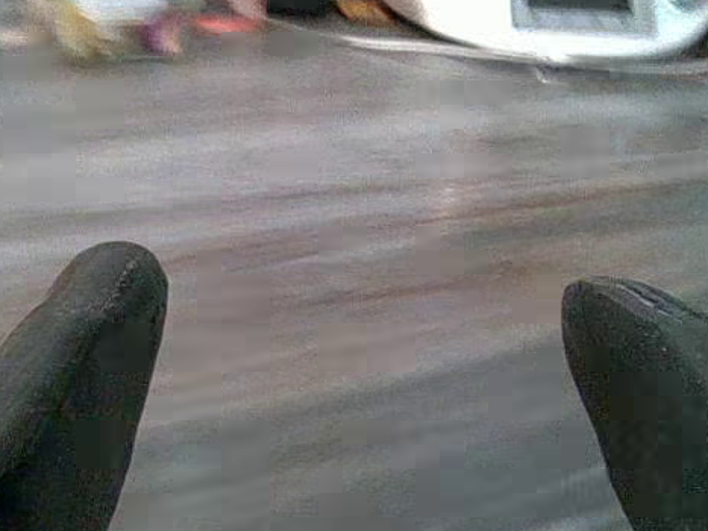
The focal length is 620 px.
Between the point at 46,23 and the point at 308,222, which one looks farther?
the point at 46,23

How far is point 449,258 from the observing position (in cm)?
23.9

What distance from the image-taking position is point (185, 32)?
0.44 metres

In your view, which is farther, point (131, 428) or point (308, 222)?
point (308, 222)

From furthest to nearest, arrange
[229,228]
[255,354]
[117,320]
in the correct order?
[229,228], [255,354], [117,320]

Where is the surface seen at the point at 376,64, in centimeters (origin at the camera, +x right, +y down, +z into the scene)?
(1.7, -14.8, 45.1)

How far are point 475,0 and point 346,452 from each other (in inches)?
16.14

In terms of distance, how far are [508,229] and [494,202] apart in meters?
0.02

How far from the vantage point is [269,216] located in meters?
0.25

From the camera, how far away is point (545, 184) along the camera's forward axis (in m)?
0.30

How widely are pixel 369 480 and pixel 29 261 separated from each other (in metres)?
0.14

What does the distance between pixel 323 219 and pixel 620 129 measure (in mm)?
223

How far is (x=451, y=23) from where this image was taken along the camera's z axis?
495 millimetres

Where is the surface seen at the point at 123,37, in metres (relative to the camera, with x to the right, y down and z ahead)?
(-0.158, -0.156, 0.409)

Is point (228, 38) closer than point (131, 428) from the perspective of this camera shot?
No

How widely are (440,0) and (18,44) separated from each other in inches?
12.54

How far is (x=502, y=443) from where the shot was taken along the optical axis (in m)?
0.17

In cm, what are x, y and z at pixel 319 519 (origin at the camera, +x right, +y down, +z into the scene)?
(-0.8, 6.0, 14.7)

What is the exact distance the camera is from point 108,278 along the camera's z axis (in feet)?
0.28

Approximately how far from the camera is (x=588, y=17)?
0.49m

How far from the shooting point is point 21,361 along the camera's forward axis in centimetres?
6.6

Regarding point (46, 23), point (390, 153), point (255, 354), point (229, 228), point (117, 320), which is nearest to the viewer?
point (117, 320)

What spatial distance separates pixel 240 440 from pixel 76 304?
93 mm
